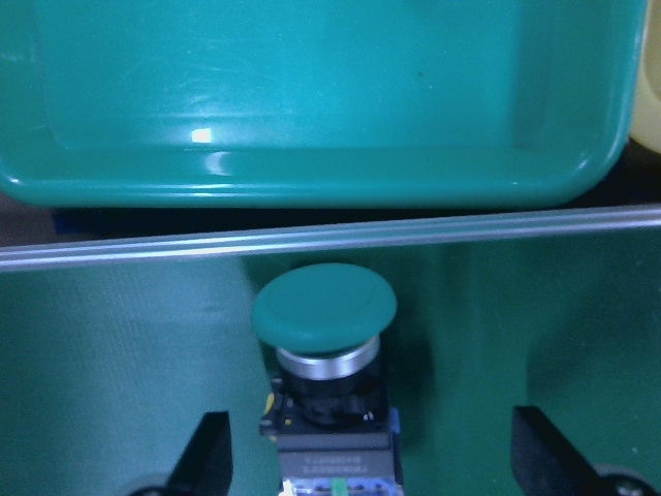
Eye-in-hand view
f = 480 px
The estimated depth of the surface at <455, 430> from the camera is 0.159 metres.
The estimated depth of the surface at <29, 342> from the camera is 0.162 metres.
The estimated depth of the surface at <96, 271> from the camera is 0.153 metres.
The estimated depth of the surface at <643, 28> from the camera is 0.157 metres.
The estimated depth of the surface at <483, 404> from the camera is 0.156 metres.
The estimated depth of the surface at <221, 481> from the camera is 0.136 metres.
